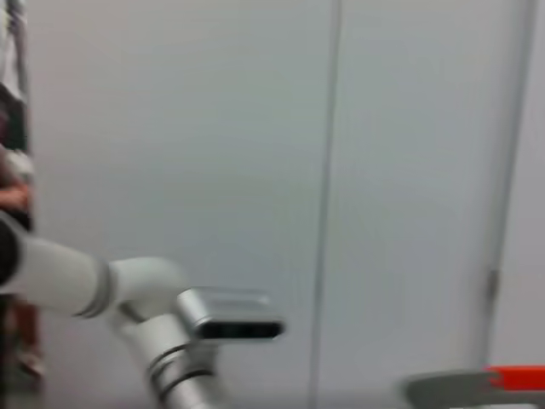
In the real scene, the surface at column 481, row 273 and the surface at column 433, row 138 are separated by 22.1 centimetres, point to point.
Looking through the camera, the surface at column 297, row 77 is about 70.5 centimetres away.
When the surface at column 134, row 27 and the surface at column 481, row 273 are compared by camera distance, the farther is the surface at column 481, row 273.
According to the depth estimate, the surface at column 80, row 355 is 75.4 centimetres from the camera.
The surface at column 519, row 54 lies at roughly 72.2 centimetres from the camera.
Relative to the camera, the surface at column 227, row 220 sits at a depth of 73.5 centimetres.
